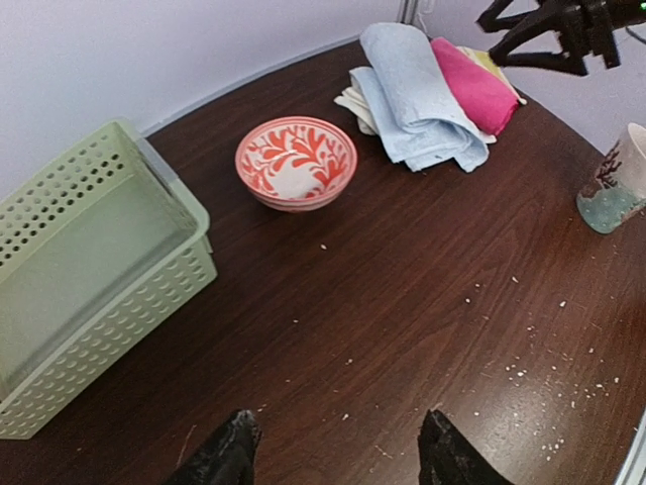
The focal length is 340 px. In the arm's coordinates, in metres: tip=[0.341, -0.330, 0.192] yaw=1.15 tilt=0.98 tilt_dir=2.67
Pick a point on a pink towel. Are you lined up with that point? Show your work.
Pink towel: pixel (488, 101)
Where the gripper would land if it went straight down: (318, 436)
Gap right in the image ≈ 0.210 m
Gap up in the image ≈ 0.372 m
Image right, in the arm's axes = (cos(yaw), sin(yaw)) = (cos(1.15), sin(1.15)) = (0.408, 0.913)
Image up, in the arm's axes = (-sin(yaw), cos(yaw)) = (-0.913, 0.408)
Move = gap right * image right + gap up * image up = 0.210 * (0.408, 0.913) + 0.372 * (-0.913, 0.408) = (-0.254, 0.344) m
New position = tip + move = (0.341, -0.330) + (-0.254, 0.344) = (0.087, 0.014) m
Distance to move = sqrt((-0.254)^2 + 0.344^2) = 0.428 m
Lined up (within 0.02 m)? 0.428 >= 0.02, so no
